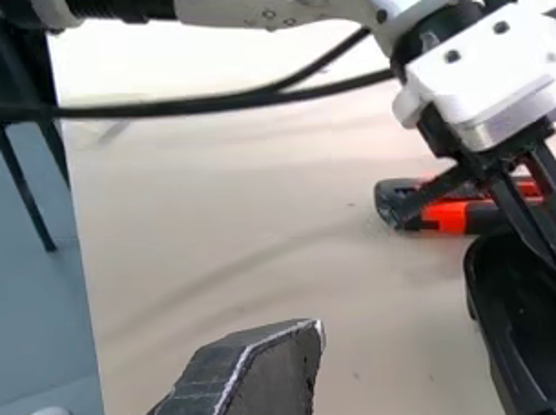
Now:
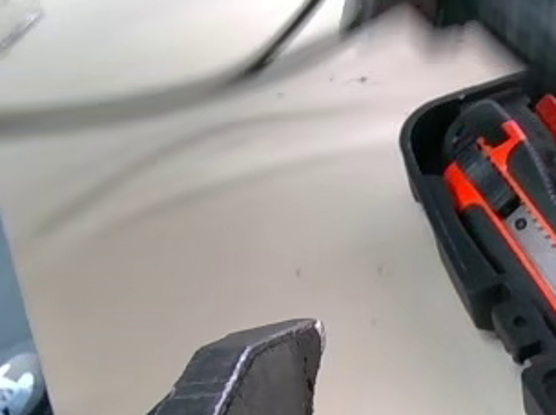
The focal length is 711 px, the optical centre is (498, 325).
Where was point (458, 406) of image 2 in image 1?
out of view
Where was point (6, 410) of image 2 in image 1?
out of view
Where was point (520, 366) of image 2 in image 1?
out of view
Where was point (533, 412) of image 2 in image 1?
out of view
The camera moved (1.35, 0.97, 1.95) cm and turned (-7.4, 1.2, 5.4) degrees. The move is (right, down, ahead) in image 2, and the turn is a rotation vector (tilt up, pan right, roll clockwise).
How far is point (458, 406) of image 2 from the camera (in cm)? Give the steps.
In image 1: out of view, so can't triangulate
Estimated depth: about 23.4 cm
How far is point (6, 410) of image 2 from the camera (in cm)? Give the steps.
In image 1: out of view, so can't triangulate
Estimated depth: about 102.0 cm
